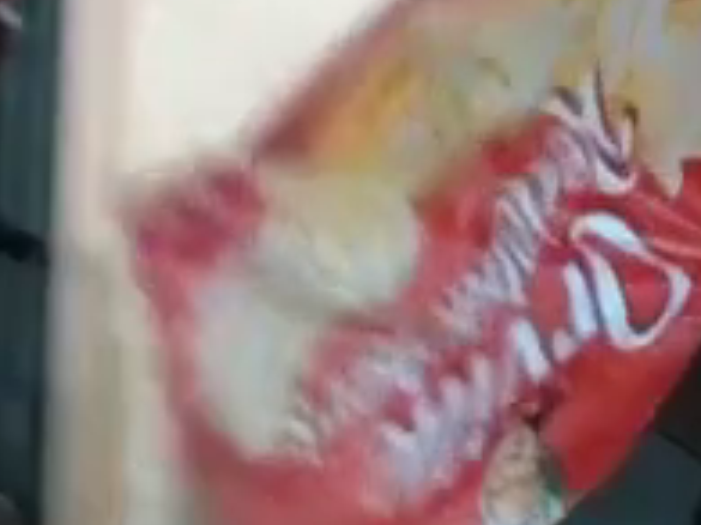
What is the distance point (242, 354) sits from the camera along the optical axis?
0.19 meters

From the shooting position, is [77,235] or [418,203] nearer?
[418,203]

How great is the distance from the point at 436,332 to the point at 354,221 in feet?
0.09

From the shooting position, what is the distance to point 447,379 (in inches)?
5.83

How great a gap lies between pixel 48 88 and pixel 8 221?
0.109 ft

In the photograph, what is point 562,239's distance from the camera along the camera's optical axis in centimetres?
13.0

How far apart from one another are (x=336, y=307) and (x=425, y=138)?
2.7 centimetres

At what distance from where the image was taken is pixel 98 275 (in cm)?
26.4

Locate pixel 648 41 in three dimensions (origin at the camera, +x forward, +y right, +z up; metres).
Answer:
(0.118, 0.030, 0.023)

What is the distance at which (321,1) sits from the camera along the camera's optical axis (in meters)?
0.23

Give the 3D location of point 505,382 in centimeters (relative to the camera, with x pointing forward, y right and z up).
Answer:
(13.9, 1.8, -1.4)

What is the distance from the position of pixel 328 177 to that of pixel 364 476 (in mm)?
44

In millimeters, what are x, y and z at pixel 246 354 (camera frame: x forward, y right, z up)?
(186, -14, -13)

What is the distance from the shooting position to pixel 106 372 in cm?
25.4

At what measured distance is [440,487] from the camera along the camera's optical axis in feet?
0.48

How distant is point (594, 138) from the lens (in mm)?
126

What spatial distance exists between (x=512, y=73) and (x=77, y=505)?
0.470 feet

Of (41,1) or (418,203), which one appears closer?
(418,203)

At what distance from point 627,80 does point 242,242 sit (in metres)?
0.09

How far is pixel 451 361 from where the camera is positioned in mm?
148
